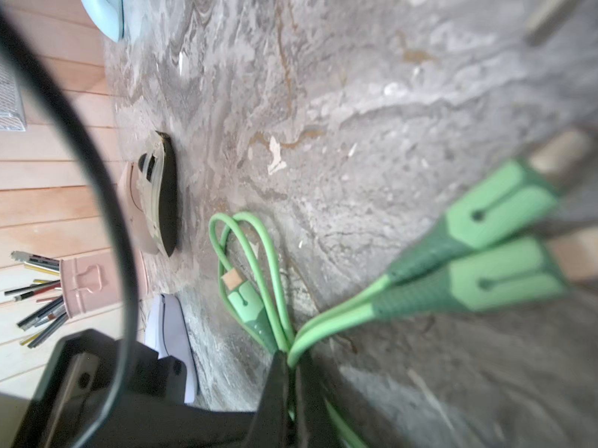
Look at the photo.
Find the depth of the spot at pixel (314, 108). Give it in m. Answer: It's roughly 0.081 metres from the lens.
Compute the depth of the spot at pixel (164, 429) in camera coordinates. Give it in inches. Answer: Roughly 3.1 inches.
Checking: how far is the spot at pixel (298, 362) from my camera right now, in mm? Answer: About 86 millimetres from the camera.
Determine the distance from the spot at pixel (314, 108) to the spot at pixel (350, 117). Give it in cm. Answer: It's about 1.5 centimetres.
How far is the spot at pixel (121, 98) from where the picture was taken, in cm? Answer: Somewhere near 37.8 centimetres.
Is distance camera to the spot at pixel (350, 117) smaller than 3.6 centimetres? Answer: no
